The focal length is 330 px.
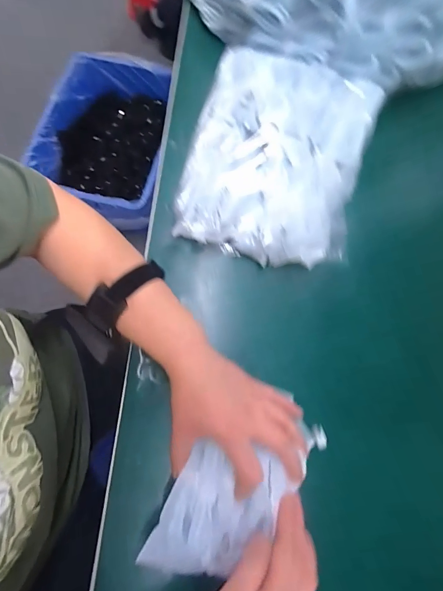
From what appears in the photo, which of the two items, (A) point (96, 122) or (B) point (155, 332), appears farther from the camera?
(A) point (96, 122)

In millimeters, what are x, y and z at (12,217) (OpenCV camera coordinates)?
(-165, -62, 244)

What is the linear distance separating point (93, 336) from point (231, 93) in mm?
335

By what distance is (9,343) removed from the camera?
0.889 ft

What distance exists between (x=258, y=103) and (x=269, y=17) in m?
0.14

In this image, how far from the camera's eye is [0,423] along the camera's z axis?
0.28 metres

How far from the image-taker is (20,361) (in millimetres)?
284

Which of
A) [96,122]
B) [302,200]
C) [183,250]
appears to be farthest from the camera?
[96,122]

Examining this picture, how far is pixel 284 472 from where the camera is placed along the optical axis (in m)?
0.34

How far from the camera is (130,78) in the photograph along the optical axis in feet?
3.46

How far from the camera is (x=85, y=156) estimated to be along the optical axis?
1037 mm

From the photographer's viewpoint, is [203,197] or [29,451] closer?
[29,451]

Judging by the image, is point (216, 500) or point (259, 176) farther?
point (259, 176)

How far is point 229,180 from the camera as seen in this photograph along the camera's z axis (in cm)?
37.3

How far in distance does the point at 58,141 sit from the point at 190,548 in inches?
44.62

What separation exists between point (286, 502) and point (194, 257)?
271 millimetres

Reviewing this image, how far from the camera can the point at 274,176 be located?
367mm

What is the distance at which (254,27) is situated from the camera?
42.1cm

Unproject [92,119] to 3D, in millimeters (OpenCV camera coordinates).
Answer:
(-451, -616, 1062)

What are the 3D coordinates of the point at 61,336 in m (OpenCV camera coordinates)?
(-0.232, 0.056, 0.471)

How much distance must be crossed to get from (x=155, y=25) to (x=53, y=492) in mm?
1571

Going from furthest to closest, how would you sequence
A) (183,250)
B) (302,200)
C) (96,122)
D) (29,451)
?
(96,122)
(183,250)
(302,200)
(29,451)
